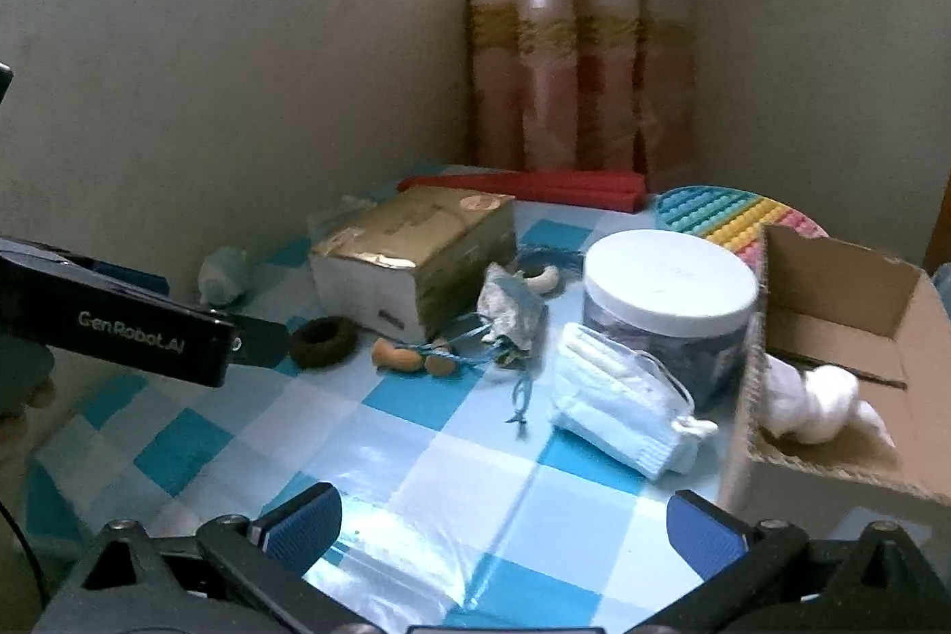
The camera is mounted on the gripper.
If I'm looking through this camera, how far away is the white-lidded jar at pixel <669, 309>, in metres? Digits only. 0.231
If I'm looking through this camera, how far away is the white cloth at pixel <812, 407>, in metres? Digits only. 0.211
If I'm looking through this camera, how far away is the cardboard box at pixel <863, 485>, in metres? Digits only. 0.149
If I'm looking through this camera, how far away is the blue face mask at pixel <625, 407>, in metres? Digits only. 0.232
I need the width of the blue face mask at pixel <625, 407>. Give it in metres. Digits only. 0.049
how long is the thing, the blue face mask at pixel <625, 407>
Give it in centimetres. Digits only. 8.2
